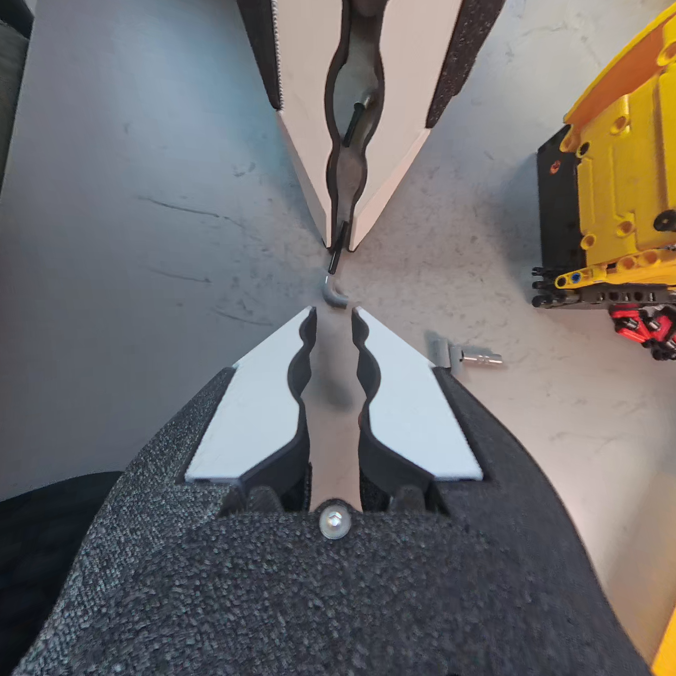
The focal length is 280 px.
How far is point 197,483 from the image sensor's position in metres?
0.06

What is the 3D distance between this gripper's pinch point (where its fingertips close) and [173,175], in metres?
0.12

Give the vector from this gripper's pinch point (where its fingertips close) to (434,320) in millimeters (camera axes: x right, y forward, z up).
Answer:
(58, 17, -4)

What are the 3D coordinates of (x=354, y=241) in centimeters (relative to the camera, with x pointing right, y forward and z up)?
(0.9, 15.4, 5.2)

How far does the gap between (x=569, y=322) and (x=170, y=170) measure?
0.835 feet

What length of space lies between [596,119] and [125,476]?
0.23 meters

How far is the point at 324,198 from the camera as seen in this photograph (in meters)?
0.14

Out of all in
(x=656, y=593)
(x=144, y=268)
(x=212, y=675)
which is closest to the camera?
(x=212, y=675)

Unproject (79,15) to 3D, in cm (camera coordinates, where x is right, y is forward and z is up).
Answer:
(-14.1, 15.5, 17.6)

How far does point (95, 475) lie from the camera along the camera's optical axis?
0.14 m

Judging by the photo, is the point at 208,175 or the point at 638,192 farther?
the point at 208,175

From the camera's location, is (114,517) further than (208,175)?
No

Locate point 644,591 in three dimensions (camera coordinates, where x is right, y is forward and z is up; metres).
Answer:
(0.188, 0.174, -0.156)

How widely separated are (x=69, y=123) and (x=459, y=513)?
243 mm

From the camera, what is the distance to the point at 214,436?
71mm

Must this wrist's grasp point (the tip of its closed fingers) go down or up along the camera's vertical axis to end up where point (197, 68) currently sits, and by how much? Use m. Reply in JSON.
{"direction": "up", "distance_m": 0.139}

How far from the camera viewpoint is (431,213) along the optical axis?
0.17m

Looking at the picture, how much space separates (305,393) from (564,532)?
121mm

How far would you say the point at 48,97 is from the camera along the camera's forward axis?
150 millimetres

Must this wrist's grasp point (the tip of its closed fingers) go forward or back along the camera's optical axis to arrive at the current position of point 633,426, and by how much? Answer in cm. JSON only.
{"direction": "forward", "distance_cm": 2.8}

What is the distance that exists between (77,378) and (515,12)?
0.35 meters

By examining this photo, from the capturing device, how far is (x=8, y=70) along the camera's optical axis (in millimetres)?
145

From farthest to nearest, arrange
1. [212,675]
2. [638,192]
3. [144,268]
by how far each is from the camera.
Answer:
[144,268] → [638,192] → [212,675]

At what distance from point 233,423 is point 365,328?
64 mm

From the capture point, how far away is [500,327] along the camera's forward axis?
0.573 ft

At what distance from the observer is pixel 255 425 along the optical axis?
74mm
